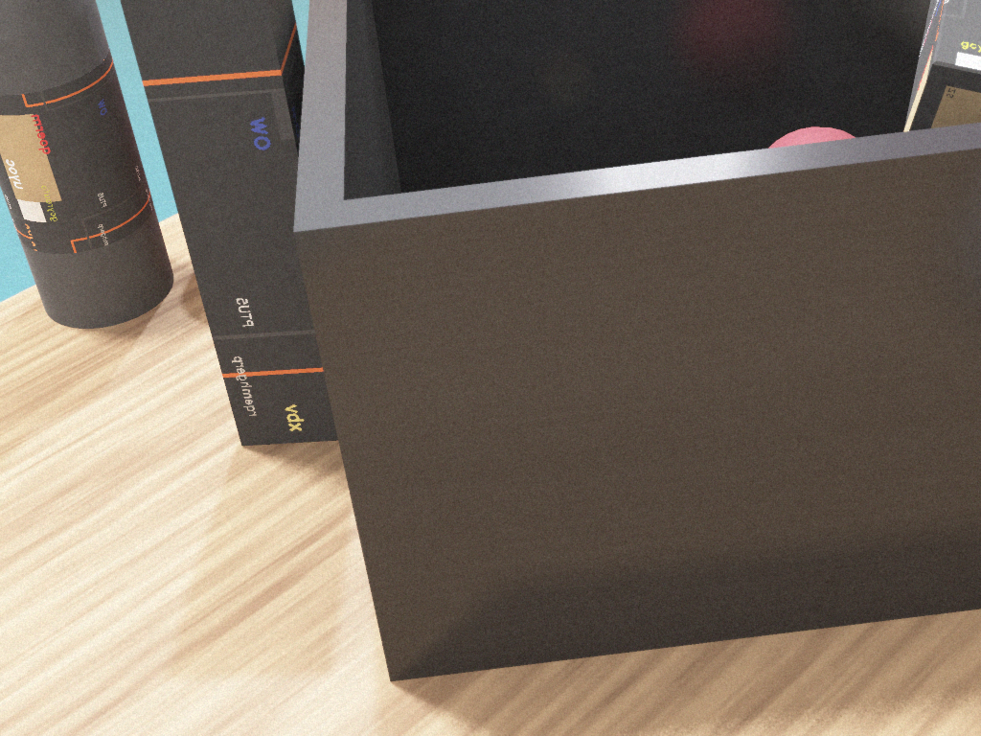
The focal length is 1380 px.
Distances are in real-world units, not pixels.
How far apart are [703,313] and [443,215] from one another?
0.075 metres

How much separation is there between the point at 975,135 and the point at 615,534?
15.1cm

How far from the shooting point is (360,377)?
0.367 metres

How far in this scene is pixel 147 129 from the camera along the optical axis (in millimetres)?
2844

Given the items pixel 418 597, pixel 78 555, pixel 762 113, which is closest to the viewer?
pixel 418 597

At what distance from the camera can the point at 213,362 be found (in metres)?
0.588

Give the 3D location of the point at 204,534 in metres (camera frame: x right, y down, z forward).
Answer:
(-0.104, 0.061, 0.505)

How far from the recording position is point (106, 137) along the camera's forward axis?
574 millimetres

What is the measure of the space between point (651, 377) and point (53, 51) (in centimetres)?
30.0

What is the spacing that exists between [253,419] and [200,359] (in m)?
0.070

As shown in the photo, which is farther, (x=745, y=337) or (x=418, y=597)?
(x=418, y=597)

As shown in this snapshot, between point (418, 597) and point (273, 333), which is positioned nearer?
point (418, 597)

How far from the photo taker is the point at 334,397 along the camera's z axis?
371 mm

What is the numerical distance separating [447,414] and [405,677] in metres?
0.109

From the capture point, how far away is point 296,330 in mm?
506

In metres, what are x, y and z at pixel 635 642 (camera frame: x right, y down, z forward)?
(0.046, 0.087, 0.440)

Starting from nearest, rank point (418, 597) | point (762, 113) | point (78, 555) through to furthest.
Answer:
point (418, 597) < point (78, 555) < point (762, 113)

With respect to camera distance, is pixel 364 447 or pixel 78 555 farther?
pixel 78 555

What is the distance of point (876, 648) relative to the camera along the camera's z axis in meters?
0.435

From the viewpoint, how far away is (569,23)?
24.32 inches

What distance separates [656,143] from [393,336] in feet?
1.085

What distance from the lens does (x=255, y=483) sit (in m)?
0.525

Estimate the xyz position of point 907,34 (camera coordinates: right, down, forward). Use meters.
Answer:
(0.191, -0.153, 0.633)
